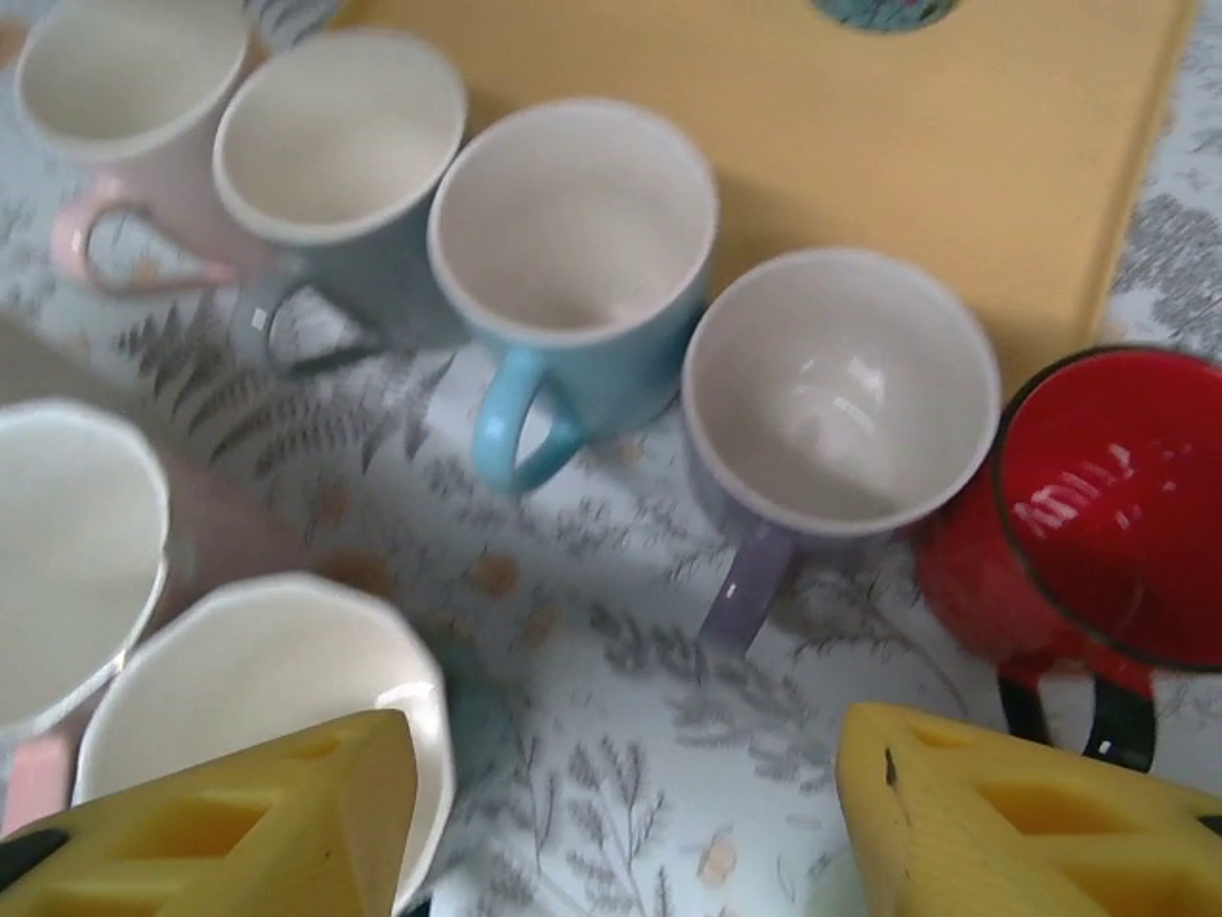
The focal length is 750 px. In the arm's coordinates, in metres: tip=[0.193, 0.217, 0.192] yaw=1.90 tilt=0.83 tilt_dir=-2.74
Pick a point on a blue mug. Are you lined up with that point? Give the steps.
Blue mug: at (575, 214)
Where the gripper would land if it went straight down: (666, 754)
Gap right in the image ~ -0.021 m
Gap up in the image ~ 0.172 m
Image right, in the arm's axes = (cos(yaw), sin(yaw)) = (cos(1.90), sin(1.90)) = (-0.323, 0.946)
Image up, in the arm's axes = (-sin(yaw), cos(yaw)) = (-0.946, -0.323)
Move = gap right * image right + gap up * image up = -0.021 * (-0.323, 0.946) + 0.172 * (-0.946, -0.323) = (-0.156, -0.075) m
Goal = tip + move = (0.193, 0.217) + (-0.156, -0.075) = (0.037, 0.142) m
Distance to move = sqrt((-0.156)**2 + (-0.075)**2) = 0.173 m
Lined up (within 0.02 m)? 0.173 >= 0.02, so no
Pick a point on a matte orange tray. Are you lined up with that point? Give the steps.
Matte orange tray: at (974, 148)
Where the gripper would land if it went straight down: (666, 754)
Gap right in the image ~ 0.149 m
Gap up in the image ~ 0.248 m
Image right, in the arm's axes = (cos(yaw), sin(yaw)) = (cos(1.90), sin(1.90)) = (-0.323, 0.946)
Image up, in the arm's axes = (-sin(yaw), cos(yaw)) = (-0.946, -0.323)
Move = gap right * image right + gap up * image up = 0.149 * (-0.323, 0.946) + 0.248 * (-0.946, -0.323) = (-0.283, 0.061) m
Goal = tip + move = (0.193, 0.217) + (-0.283, 0.061) = (-0.090, 0.278) m
Distance to move = sqrt((-0.283)**2 + 0.061**2) = 0.289 m
Lined up (within 0.02 m)? 0.289 >= 0.02, so no
